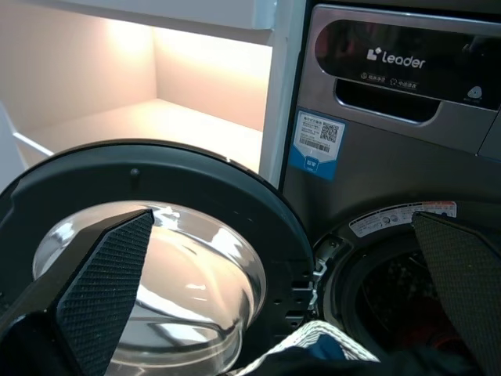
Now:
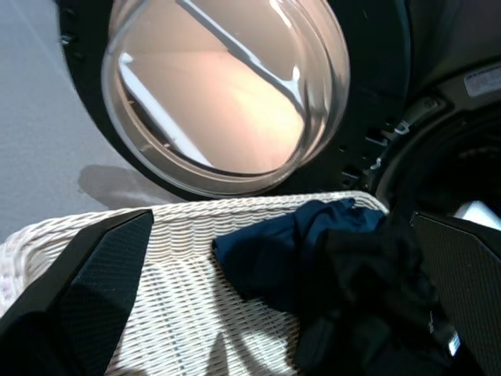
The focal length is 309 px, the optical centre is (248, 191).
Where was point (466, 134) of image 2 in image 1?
[370, 262]
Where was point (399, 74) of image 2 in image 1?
[296, 244]
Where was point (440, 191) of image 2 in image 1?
[374, 304]
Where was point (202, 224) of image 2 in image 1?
out of view
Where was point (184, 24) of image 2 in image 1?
hidden
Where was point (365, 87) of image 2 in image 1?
[274, 259]
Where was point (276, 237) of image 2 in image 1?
out of view
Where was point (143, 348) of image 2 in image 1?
out of view
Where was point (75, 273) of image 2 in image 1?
on the gripper
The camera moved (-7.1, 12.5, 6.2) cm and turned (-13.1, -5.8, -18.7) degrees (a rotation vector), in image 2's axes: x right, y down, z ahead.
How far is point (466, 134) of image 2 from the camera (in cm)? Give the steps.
Match in image 1: (370, 262)
Lens distortion: small
With the camera's turn undone = (370, 262) rotated by (13.1, 5.8, 18.7) degrees = (383, 233)
Shift in y = 233 − 134 = 99 px
Pixels from centre = 233 − 191 = 42 px
Depth = (focal length × move down − pixels from centre × move ahead) / shift = (309 × 12.5 − 42 × 6.2) / 99 = (3862.5 − 260.4) / 99 = 3602.1 / 99 = 36.4 cm
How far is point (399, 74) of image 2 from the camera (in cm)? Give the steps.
Match in image 1: (296, 244)
Lens distortion: small
With the camera's turn undone = (296, 244) rotated by (13.1, 5.8, 18.7) degrees = (319, 192)
Shift in y = 192 − 74 = 118 px
Pixels from centre = 192 − 191 = 1 px
Depth = (focal length × move down − pixels from centre × move ahead) / shift = (309 × 12.5 − 1 × 6.2) / 118 = (3862.5 − 6.2) / 118 = 3856.3 / 118 = 32.7 cm
